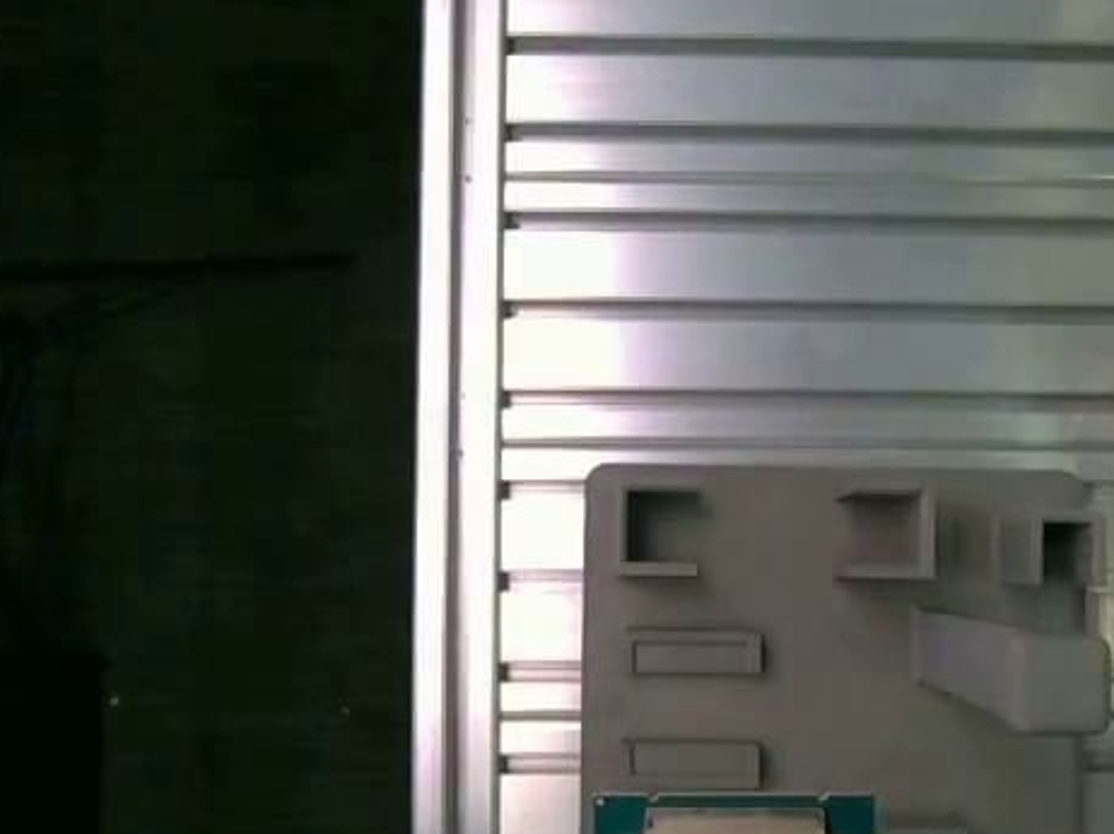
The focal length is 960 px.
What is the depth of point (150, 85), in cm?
125.6
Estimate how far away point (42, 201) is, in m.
1.253
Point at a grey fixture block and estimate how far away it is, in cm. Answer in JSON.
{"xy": [1040, 680], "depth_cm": 27.4}
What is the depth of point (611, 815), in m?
0.154
